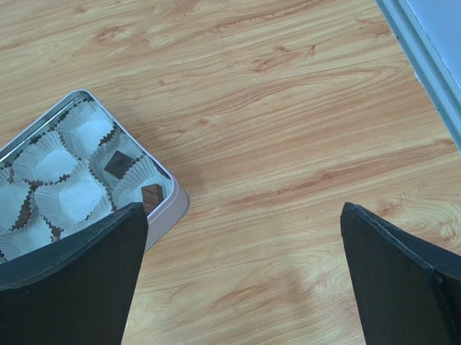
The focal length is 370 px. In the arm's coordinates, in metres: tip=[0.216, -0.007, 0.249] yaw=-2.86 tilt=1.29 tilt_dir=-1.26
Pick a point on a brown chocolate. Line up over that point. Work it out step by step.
Brown chocolate: pixel (151, 191)
Going straight down, the gripper lands at: (269, 280)
Error right in the image ≈ -0.126 m
Error up in the image ≈ 0.094 m
Image right, in the arm's axes = (cos(yaw), sin(yaw)) = (cos(-2.86), sin(-2.86)) = (-0.961, -0.278)
Image up, in the arm's axes = (-sin(yaw), cos(yaw)) = (0.278, -0.961)
Move = error right × image right + error up × image up = -0.126 × (-0.961, -0.278) + 0.094 × (0.278, -0.961) = (0.147, -0.055) m
Target = tip + move = (0.216, -0.007) + (0.147, -0.055) = (0.363, -0.062) m
Length of the move = √(0.147² + (-0.055)²) = 0.157 m
Already lined up (within 0.02 m)? 0.157 ≥ 0.02, so no
